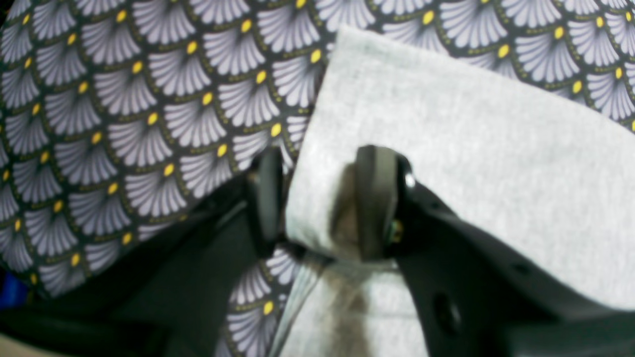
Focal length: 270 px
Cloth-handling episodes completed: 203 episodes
What's the distance from my viewpoint to the surface at <184, 314>? No need to be exact.
6 centimetres or so.
Give me the range from the camera to the point near <446, 163>. No need to be exact.
It's roughly 13 centimetres from the lens.
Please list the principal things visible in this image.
White cloth, patterned fabric, dark gripper fingers
how far away is the point near <446, 163> from the surface at <291, 243>
No need to be exact.
Roughly 8 centimetres.
Report the depth value at the surface at <324, 335>. No need to be exact.
13 centimetres, roughly.
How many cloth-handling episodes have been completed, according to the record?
According to the record, 203 episodes have been completed.
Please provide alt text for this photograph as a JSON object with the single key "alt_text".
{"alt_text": "Two blurred dark gripper fingers over a white cloth lying on a dark fabric with a fan pattern and yellow dots."}
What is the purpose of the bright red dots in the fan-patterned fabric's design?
The dots are yellow, not red; their purpose is not evident.
